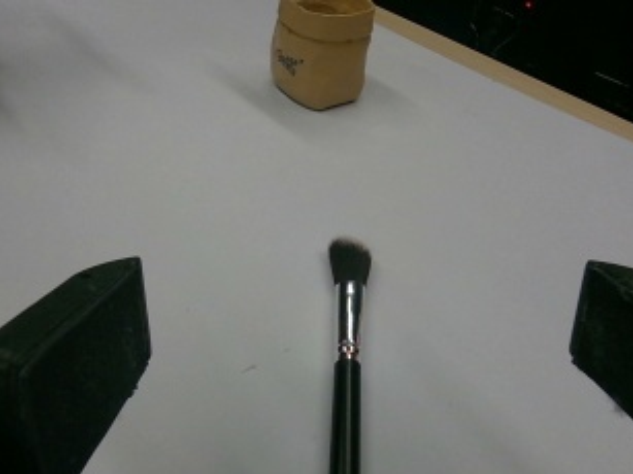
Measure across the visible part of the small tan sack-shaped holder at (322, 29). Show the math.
Real size ≈ 7.9 cm
Edges: (271, 54), (365, 54)
Size in the image = 365 − 271 = 94 px
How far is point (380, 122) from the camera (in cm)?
36.8
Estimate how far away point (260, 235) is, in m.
0.259
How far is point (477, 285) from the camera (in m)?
0.248
